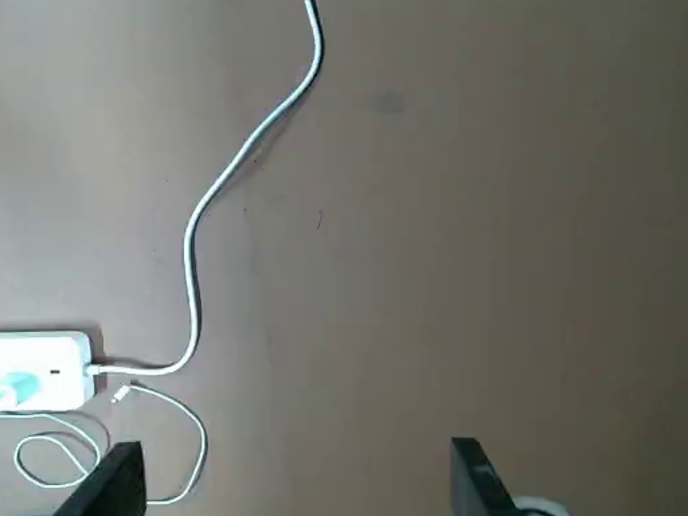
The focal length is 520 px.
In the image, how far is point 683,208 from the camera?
589 mm

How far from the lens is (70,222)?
591 mm

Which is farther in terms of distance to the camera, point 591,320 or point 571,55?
point 591,320

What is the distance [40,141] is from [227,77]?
22.6 cm

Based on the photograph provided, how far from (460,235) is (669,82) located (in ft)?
0.916

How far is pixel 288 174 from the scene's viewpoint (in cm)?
58.5

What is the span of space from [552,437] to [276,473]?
1.103ft

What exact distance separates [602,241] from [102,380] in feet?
1.991

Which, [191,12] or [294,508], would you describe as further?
[294,508]

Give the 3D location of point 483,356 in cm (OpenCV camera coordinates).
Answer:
(16.2, 11.6, 61.1)

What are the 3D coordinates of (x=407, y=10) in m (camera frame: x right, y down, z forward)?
(0.069, -0.268, 0.563)

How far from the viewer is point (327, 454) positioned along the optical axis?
0.627 meters

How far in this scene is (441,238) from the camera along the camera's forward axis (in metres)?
0.594

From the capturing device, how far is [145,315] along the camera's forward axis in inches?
23.81

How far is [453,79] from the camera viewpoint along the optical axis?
0.572 metres

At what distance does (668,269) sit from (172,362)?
0.584 metres

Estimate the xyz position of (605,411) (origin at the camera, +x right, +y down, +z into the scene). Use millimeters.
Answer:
(310, 183, 620)

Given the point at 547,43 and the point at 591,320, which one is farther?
the point at 591,320

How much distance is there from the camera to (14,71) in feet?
1.870

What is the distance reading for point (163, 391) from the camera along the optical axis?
617mm

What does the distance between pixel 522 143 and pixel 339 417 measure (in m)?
0.379
